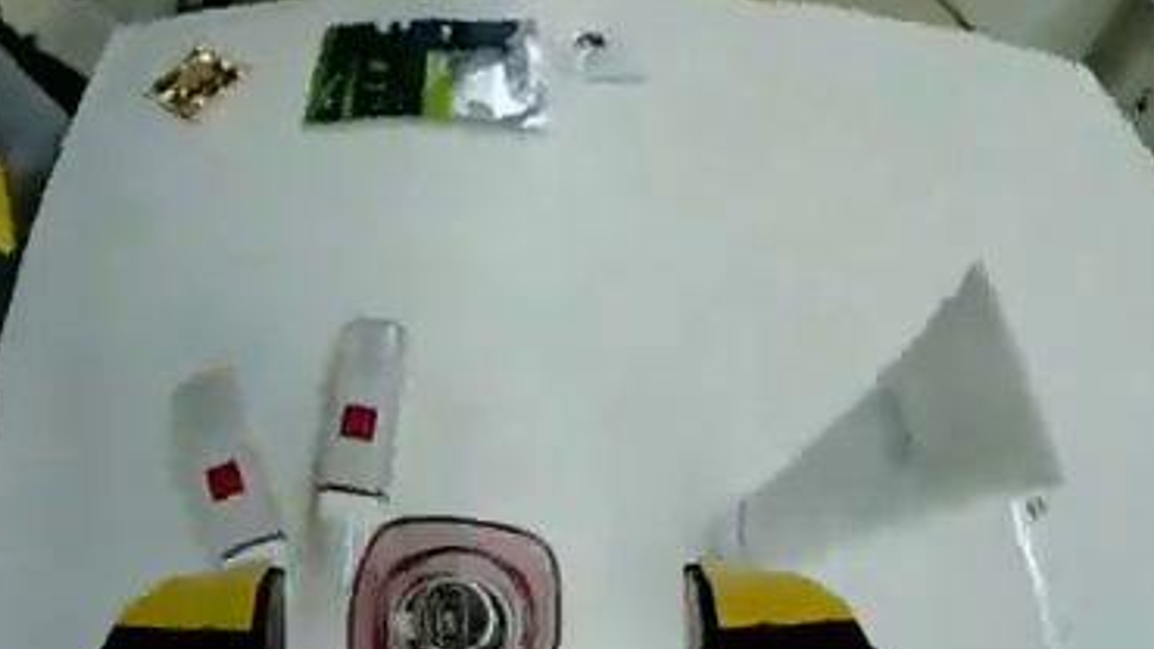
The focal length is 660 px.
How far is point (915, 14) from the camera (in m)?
1.994
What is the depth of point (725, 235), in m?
0.372
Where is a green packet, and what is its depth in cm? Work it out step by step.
Position in the image: (385, 70)
Opposite edges: (313, 74), (541, 74)
Apparent span = 541 − 313 = 228 px
Physical span ≈ 15.8 cm
Depth = focal length × physical span ÷ apparent span = 660 × 15.8 ÷ 228 = 45.7 cm
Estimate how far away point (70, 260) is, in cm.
34.0
